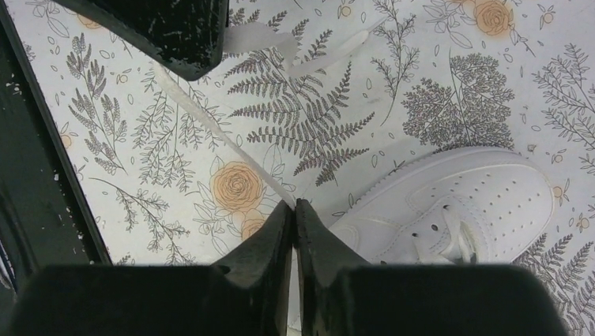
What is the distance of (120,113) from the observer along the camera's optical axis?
0.262 m

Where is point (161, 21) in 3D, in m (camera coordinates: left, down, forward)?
(0.032, -0.034, 0.079)

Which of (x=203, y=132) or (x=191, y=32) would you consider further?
(x=203, y=132)

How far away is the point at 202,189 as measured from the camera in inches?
10.45

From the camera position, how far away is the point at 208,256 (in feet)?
0.878

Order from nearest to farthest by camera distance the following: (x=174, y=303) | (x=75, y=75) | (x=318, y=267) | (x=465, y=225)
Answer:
(x=174, y=303) → (x=318, y=267) → (x=465, y=225) → (x=75, y=75)

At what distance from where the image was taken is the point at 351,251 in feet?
0.294

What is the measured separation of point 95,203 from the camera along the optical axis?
10.41 inches

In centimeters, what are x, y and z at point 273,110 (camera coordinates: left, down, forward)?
(1.8, -4.4, 26.4)

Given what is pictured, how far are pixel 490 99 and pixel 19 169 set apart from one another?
0.371 m

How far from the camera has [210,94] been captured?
0.263 metres

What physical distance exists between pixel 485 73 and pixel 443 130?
0.055m

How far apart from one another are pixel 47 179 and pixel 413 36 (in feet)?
1.003

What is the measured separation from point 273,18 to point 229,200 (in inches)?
5.72

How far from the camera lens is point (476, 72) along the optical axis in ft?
0.871

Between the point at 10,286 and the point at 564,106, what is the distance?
1.497ft

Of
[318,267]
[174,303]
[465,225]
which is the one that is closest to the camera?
[174,303]

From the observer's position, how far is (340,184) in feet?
0.877

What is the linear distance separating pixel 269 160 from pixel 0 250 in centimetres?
22.0

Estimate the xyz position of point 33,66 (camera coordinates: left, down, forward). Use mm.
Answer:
(204, -79, 259)

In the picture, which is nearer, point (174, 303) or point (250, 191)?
point (174, 303)

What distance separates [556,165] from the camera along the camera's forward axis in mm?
270
